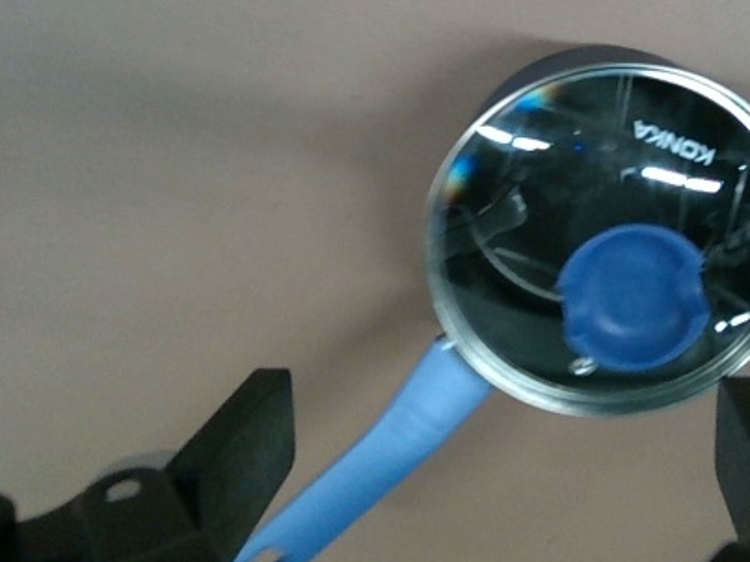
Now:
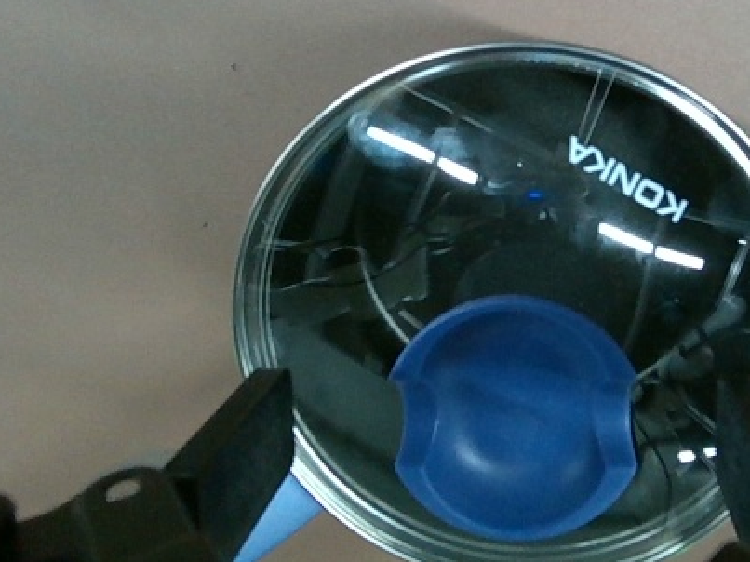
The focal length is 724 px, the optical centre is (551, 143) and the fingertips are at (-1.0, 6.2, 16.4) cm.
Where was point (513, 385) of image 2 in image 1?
[629, 278]
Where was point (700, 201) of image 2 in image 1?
[720, 147]
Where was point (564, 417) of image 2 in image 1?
[662, 292]
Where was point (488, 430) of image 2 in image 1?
[617, 307]
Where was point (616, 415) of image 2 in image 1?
[692, 287]
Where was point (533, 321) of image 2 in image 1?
[638, 237]
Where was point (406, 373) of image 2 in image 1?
[568, 280]
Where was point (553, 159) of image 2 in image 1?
[625, 137]
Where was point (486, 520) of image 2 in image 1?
[624, 360]
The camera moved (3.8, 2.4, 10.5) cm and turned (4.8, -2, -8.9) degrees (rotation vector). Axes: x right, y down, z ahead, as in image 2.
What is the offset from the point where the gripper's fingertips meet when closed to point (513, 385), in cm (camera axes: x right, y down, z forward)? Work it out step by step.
Match in image 1: (629, 278)
Lens distortion: small
Corrected for the turn = (629, 278) rotated by (-4.8, 2, 8.9) degrees = (629, 355)
Shift in x = 629 - 513 = 116 px
Pixels from centre = 629 - 551 = 78 px
Depth = (focal length × move right - pixels from centre × move ahead) / shift = (724 × 3.8 - 78 × 10.5) / 116 = (2751.2 - 819) / 116 = 1932.2 / 116 = 16.7 cm
Right of the camera = (x - centre x) × depth / focal length = (513 - 551) × 16.7 / 724 = -0.9 cm
Down from the camera = (y - centre y) × depth / focal length = (385 - 143) × 16.7 / 724 = 5.6 cm
Offset = (right, down, depth) - fingertips = (-0.9, 5.6, 16.7) - (-1.0, 6.2, 16.4) = (0.1, -0.6, 0.3) cm
Between the fingers? yes
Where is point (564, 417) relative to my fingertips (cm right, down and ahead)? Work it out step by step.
Match in image 1: (662, 292)
Lens distortion: small
Corrected for the turn = (662, 292) rotated by (-4.8, 2, 8.9) degrees = (661, 375)
Shift in x = 661 - 564 = 97 px
Pixels from centre = 661 - 551 = 110 px
Depth = (focal length × move right - pixels from centre × move ahead) / shift = (724 × 3.8 - 110 × 10.5) / 97 = (2751.2 - 1155) / 97 = 1596.2 / 97 = 16.5 cm
Right of the camera = (x - centre x) × depth / focal length = (564 - 551) × 16.5 / 724 = 0.3 cm
Down from the camera = (y - centre y) × depth / focal length = (417 - 143) × 16.5 / 724 = 6.2 cm
Offset = (right, down, depth) - fingertips = (0.3, 6.2, 16.5) - (-1.0, 6.2, 16.4) = (1.3, 0.0, 0.1) cm
Between the fingers? yes
